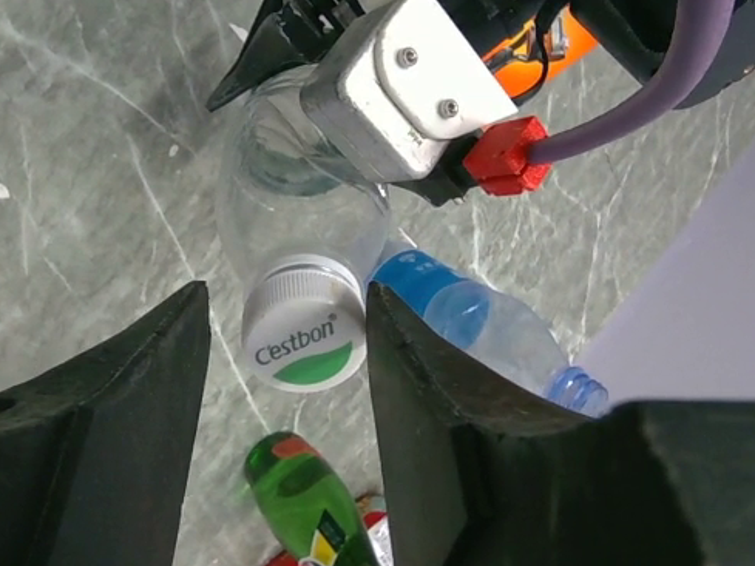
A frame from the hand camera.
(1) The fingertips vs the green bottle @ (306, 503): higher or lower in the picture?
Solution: higher
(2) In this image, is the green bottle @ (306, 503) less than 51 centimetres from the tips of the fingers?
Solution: yes
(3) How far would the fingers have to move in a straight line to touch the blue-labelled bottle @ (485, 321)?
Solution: 27.4 centimetres
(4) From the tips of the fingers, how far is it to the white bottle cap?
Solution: 0.6 centimetres
